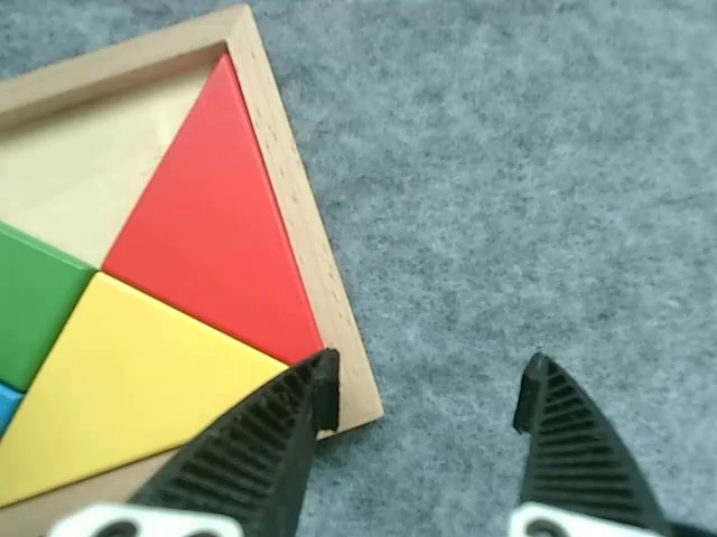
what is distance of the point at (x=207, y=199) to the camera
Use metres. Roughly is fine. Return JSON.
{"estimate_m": 0.14}
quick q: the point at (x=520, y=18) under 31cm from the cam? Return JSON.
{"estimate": true}
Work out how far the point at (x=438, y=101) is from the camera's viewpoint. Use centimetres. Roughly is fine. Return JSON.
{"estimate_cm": 15}
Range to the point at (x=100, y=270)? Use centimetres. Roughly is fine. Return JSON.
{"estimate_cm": 14}
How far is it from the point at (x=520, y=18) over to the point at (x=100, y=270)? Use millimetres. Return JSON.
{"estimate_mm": 142}
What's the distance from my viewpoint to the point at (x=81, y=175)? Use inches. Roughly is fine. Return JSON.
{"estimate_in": 6}
